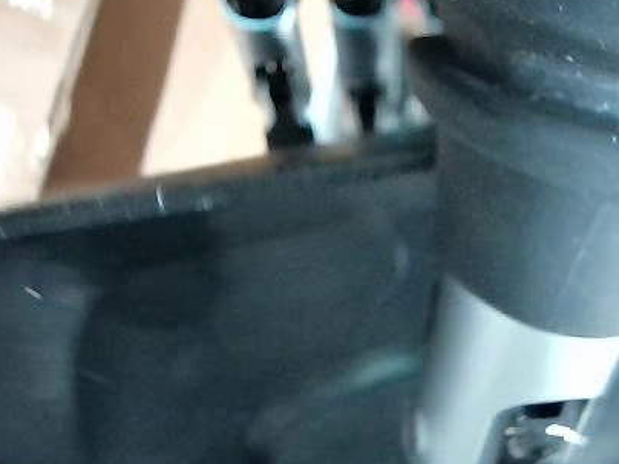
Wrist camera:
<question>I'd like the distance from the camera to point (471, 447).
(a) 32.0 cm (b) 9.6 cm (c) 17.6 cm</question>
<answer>(b)</answer>
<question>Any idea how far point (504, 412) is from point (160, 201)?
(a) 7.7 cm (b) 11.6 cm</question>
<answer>(a)</answer>
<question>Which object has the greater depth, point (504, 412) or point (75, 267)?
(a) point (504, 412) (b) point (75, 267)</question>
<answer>(b)</answer>
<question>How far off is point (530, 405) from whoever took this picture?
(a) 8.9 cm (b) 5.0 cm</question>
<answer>(a)</answer>
